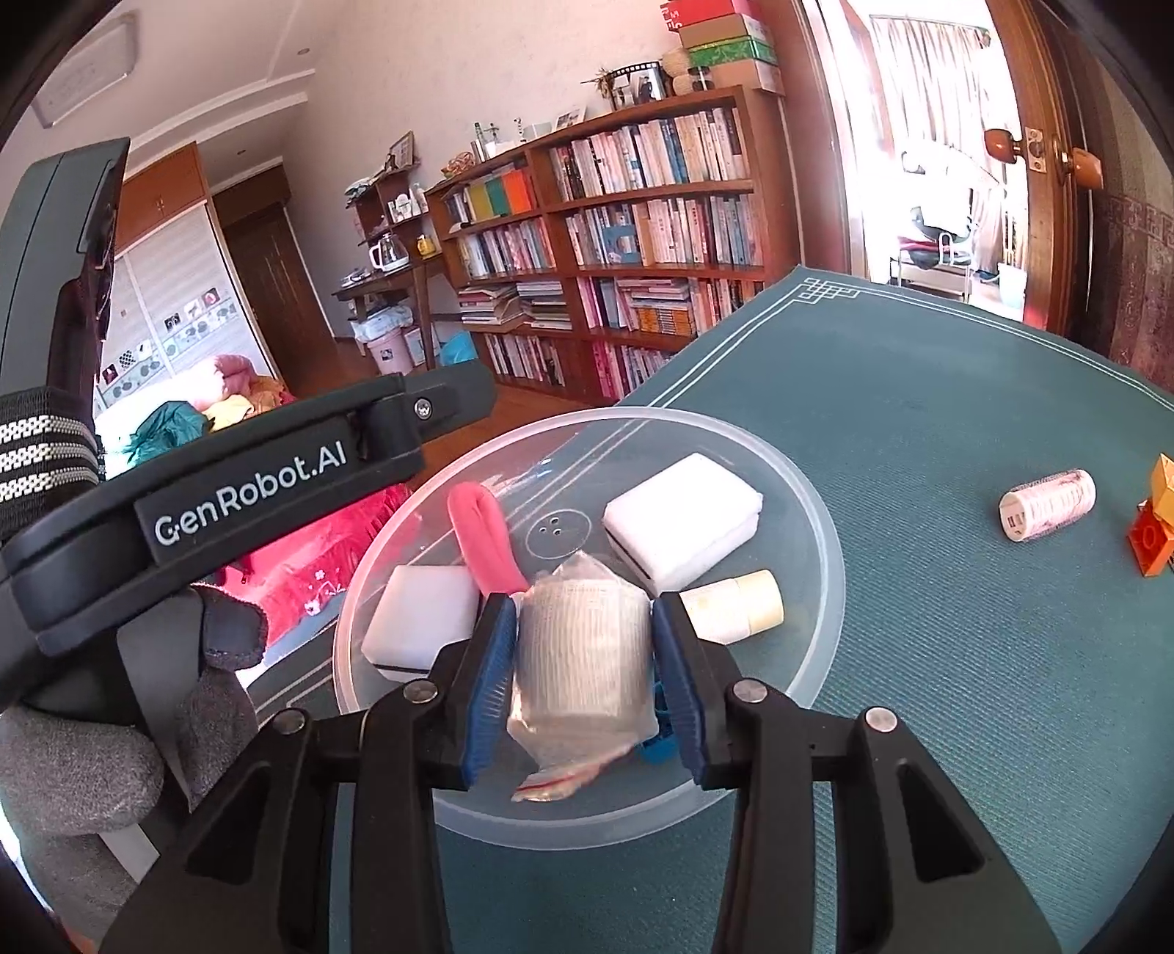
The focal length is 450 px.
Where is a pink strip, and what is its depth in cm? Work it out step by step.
Position in the image: (485, 544)
Edges: (460, 549), (507, 531)
Apparent size = sqrt((507 - 460)**2 + (549 - 531)**2) = 50 px
Real size ~ 2.5 cm
Depth = focal length * real size / apparent size = 450 * 2.5 / 50 = 22.5 cm
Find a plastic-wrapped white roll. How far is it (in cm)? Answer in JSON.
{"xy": [580, 646], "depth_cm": 9.8}
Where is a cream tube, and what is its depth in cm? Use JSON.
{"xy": [734, 606], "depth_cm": 15.7}
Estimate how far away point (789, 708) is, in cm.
6.9
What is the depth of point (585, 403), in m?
1.884
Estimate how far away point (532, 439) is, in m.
0.267
